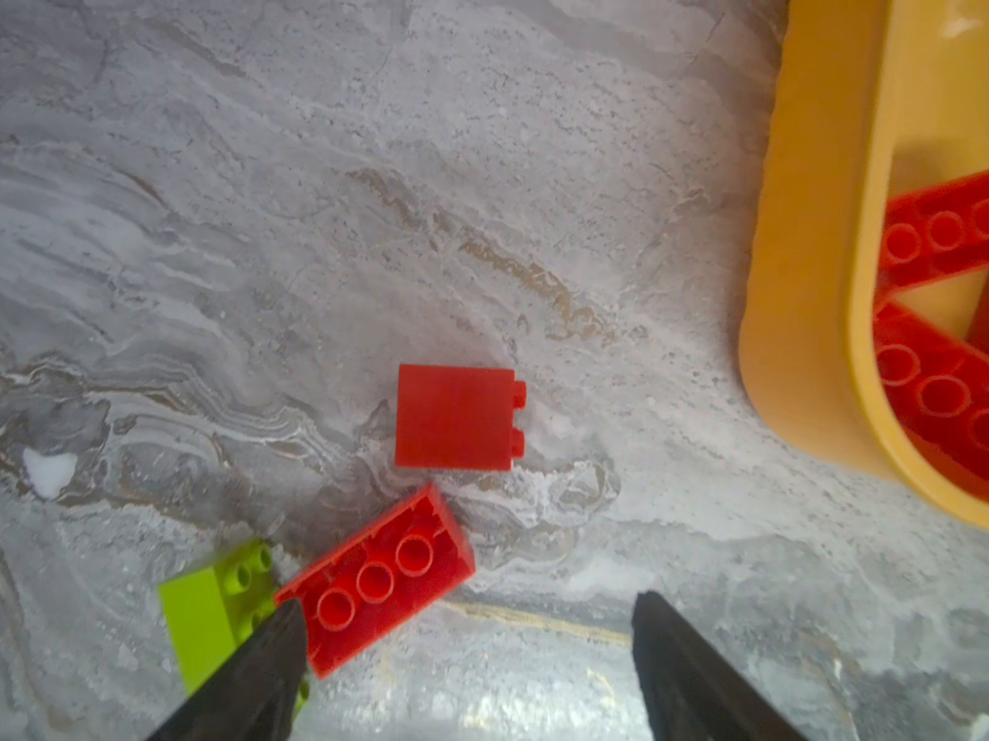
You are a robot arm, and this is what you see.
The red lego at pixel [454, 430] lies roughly 0.054 metres from the fingertips.
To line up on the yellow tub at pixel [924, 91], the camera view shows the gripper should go up.
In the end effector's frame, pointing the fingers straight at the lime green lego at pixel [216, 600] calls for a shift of 0.082 metres left and 0.031 metres down.
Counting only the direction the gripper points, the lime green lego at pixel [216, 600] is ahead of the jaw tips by 0.026 metres.
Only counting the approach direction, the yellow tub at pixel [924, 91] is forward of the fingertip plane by 0.140 metres.
